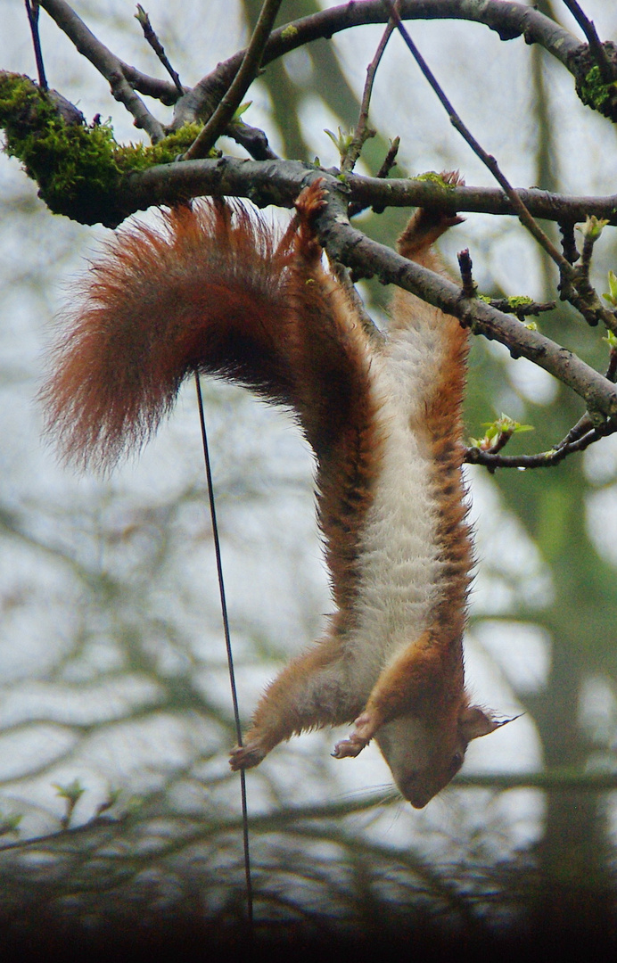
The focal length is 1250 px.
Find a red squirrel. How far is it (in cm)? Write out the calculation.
Position in the image: (350, 435)
Edges: (172, 209), (461, 762)
Size in pixels = sqrt((461 - 172)^2 + (762 - 209)^2) = 624 px
Actual size ≈ 28.7 cm
Depth = focal length * actual size / size in pixels = 1250 * 28.7 / 624 = 57.5 cm
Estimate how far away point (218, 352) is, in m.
0.577
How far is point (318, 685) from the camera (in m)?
0.589
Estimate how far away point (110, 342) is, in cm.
55.1
